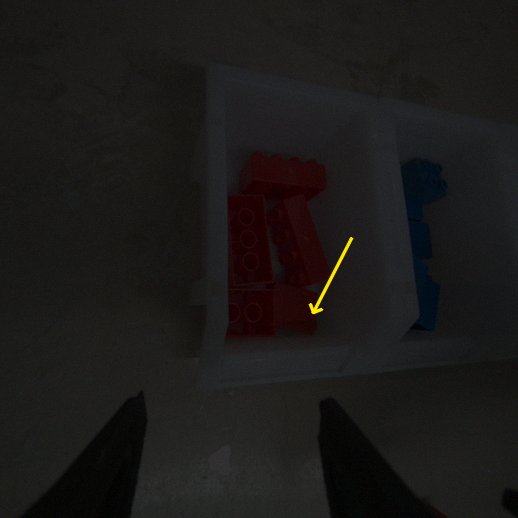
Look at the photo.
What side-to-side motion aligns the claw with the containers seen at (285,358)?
Looks like 3.5 centimeters to the right.
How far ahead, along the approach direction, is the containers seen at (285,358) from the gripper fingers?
7.6 centimeters.
